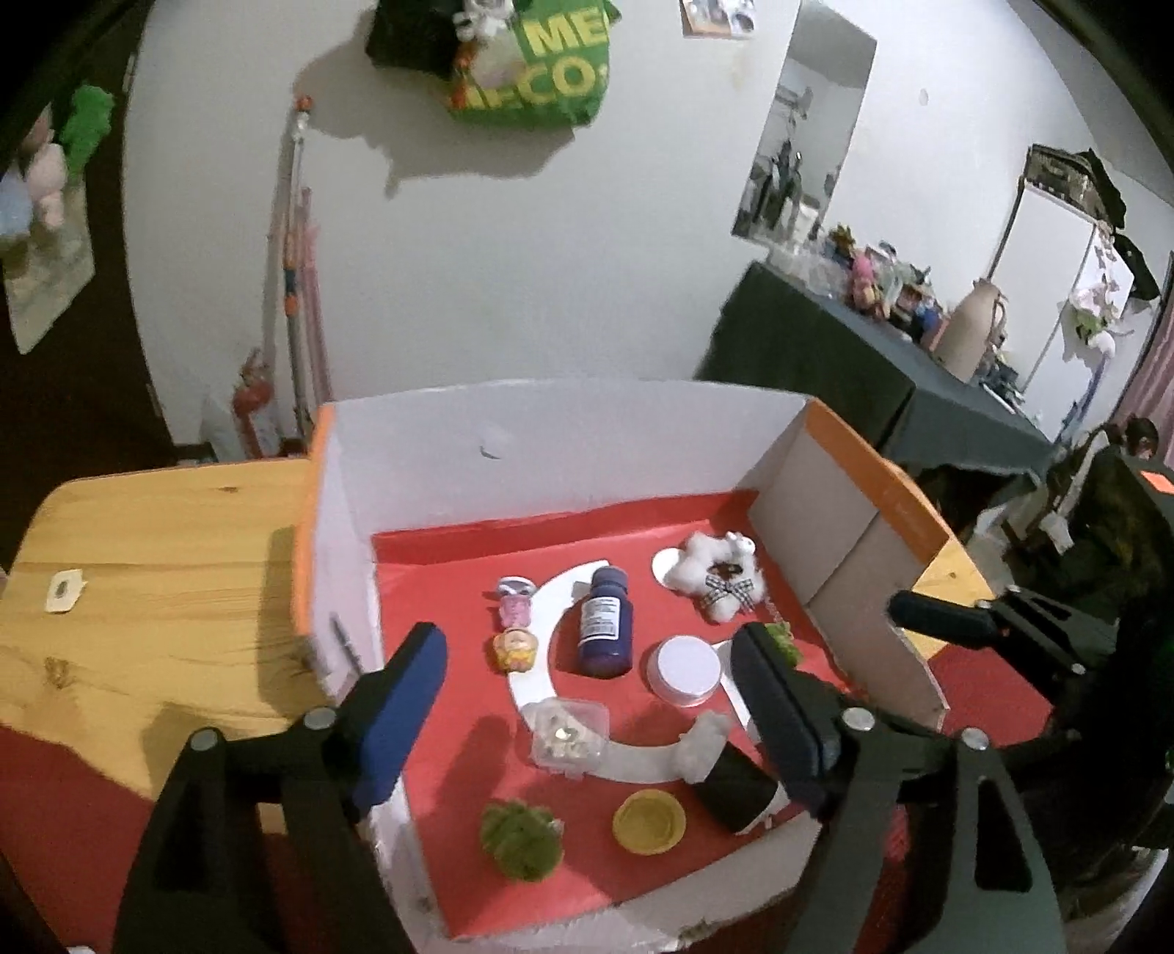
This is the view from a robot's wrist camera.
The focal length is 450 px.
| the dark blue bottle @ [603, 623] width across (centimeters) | 2.6 |
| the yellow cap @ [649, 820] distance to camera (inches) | 6.2 |
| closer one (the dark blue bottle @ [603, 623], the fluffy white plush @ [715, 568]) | dark blue bottle |
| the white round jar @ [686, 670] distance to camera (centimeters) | 21.7 |
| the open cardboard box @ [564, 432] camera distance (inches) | 8.8 |
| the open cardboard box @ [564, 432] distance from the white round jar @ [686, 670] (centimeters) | 13.6 |
